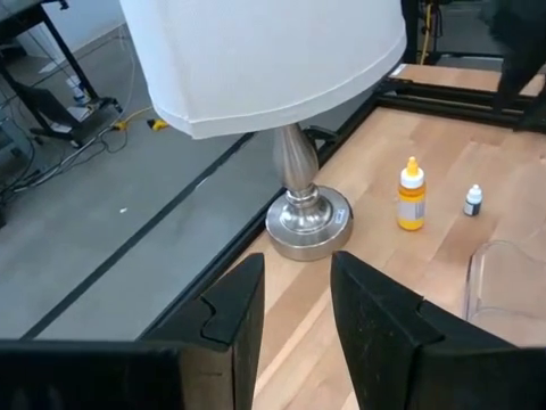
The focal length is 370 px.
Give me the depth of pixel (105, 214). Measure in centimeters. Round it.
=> Roughly 211 centimeters.
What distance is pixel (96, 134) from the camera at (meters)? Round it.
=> It's 2.89 meters away.
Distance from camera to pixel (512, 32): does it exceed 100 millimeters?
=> Yep.
